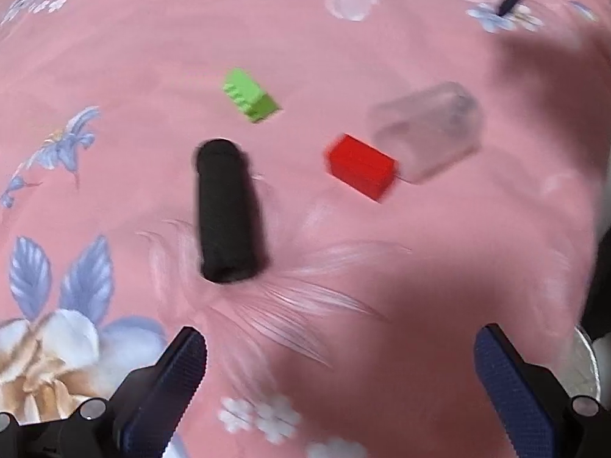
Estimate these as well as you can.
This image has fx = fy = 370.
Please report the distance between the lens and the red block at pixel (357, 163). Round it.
0.21 m
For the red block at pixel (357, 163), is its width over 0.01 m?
Yes
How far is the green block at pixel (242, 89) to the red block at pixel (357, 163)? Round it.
0.10 m
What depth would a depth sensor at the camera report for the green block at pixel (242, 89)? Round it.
0.24 m
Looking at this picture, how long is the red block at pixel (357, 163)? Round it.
0.04 m
